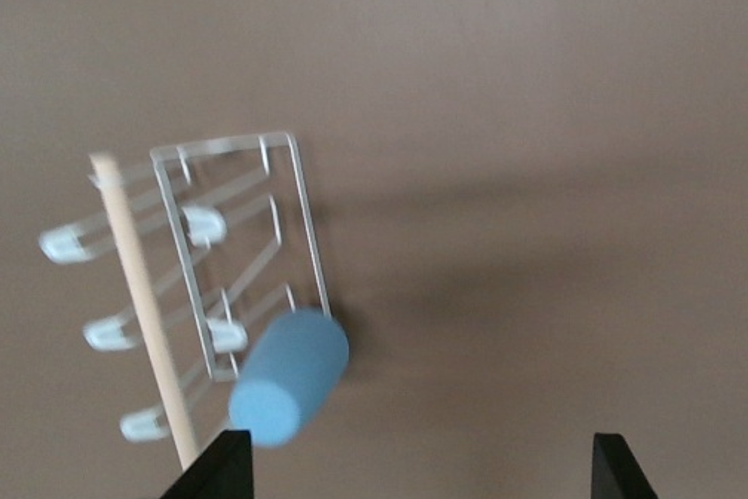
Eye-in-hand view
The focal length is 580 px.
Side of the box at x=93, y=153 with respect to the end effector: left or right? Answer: Not visible
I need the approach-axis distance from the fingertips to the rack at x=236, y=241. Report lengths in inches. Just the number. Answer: 14.9
